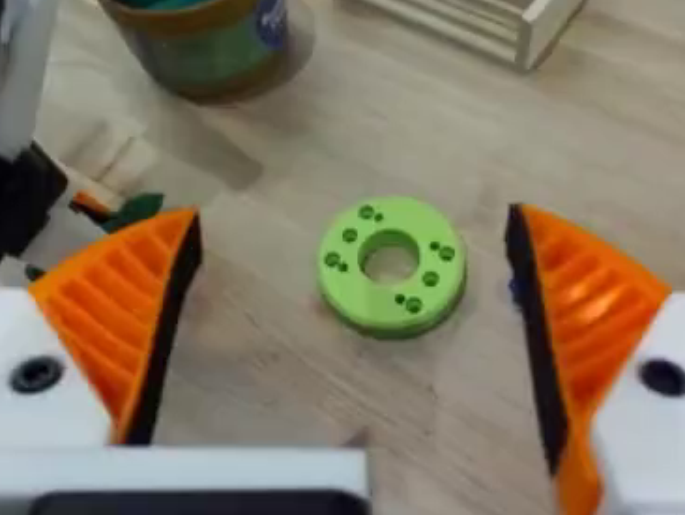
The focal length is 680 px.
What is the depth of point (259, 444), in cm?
38.3
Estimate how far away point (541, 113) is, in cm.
48.2
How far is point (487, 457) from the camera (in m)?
0.364
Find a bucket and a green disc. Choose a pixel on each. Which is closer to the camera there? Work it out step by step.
Bucket: at (208, 47), depth ~ 47.2 cm
Green disc: at (392, 309), depth ~ 39.4 cm
Depths: 39.4 < 47.2
Closer to the camera: green disc
